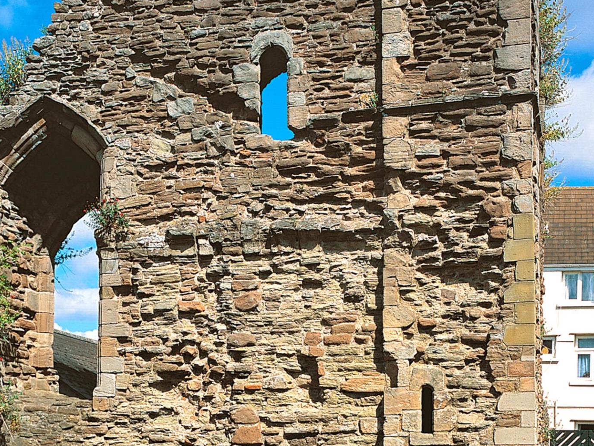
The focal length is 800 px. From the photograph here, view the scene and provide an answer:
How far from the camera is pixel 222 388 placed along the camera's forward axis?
9.32m

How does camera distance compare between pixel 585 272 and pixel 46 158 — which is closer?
pixel 46 158

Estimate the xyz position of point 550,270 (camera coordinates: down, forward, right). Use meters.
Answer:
(1.38, 23.44, 7.42)

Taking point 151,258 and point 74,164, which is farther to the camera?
point 74,164

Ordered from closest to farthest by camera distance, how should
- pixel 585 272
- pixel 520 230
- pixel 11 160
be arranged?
pixel 520 230 < pixel 11 160 < pixel 585 272

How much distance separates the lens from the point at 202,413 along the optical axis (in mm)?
9325

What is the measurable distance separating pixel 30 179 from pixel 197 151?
2.78m

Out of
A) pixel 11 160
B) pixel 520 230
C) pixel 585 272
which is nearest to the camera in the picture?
pixel 520 230

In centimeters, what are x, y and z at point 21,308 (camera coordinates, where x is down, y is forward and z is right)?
(115, 1063, -368)

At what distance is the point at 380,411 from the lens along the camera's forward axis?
8.74 m

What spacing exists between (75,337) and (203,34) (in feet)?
36.0

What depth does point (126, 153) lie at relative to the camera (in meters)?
10.0

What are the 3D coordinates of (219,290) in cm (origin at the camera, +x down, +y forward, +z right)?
(80, 947, -92)

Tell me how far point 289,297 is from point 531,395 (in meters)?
2.84

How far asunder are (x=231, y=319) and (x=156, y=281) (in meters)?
1.09

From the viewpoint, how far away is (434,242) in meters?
8.81

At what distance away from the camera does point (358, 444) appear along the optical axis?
28.7ft

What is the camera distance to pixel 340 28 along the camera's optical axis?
9529 millimetres

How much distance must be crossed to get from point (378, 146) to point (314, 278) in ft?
5.53

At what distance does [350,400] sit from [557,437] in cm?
852

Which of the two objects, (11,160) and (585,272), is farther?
(585,272)

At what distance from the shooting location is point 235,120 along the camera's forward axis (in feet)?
32.2

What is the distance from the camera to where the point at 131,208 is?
32.7 feet
